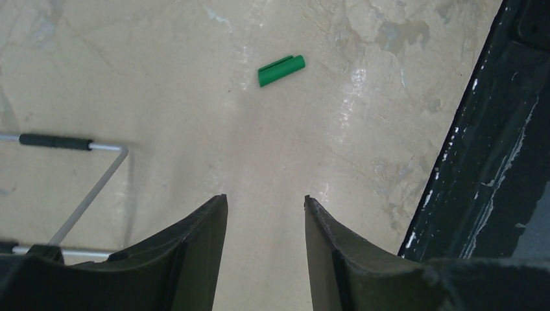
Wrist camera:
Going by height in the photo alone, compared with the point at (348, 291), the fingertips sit higher.
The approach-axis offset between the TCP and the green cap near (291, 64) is 12.9 centimeters.
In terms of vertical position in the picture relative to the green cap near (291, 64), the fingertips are further down.
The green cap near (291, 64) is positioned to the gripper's right.
